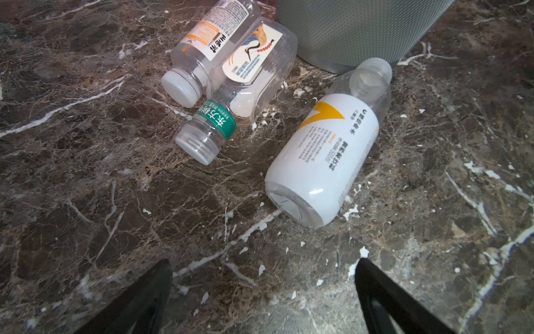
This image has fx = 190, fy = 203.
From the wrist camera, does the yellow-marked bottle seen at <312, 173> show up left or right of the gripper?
Right.
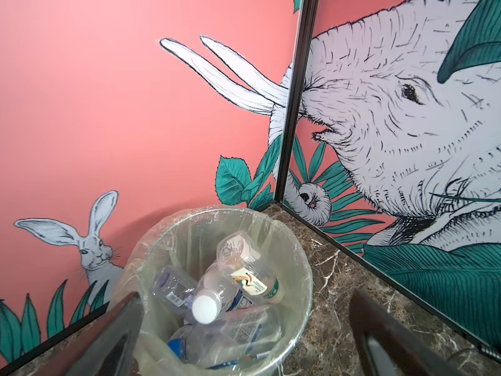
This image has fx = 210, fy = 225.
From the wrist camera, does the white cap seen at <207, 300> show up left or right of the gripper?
Left.
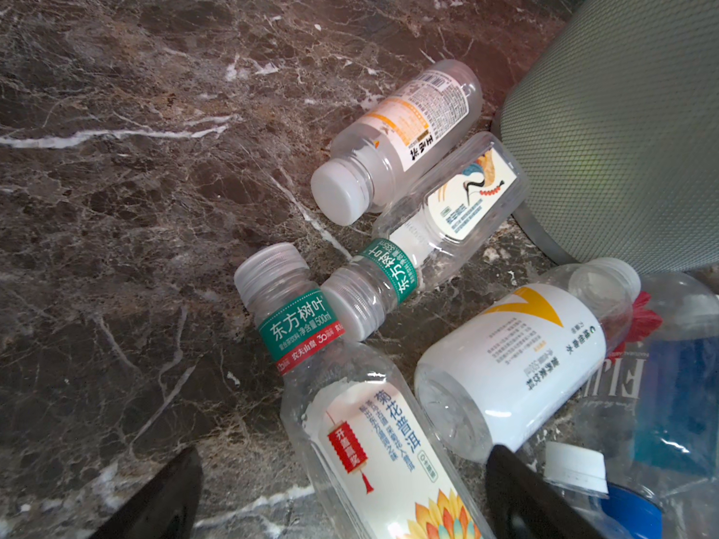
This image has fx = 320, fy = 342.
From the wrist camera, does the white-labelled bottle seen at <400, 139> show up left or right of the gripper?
Right.
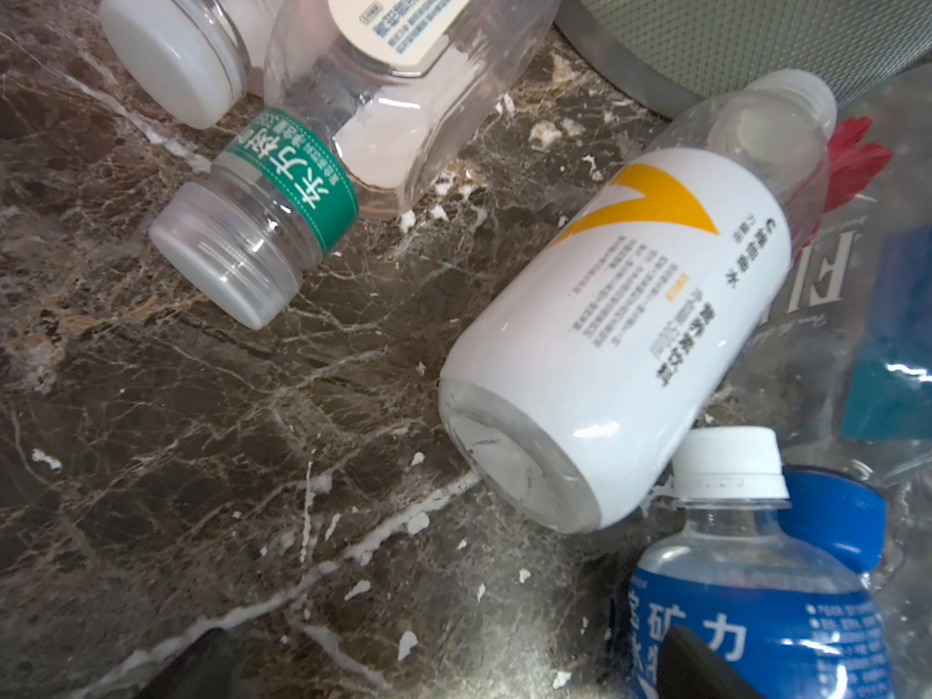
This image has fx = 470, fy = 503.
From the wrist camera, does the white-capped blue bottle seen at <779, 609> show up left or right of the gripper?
Right.
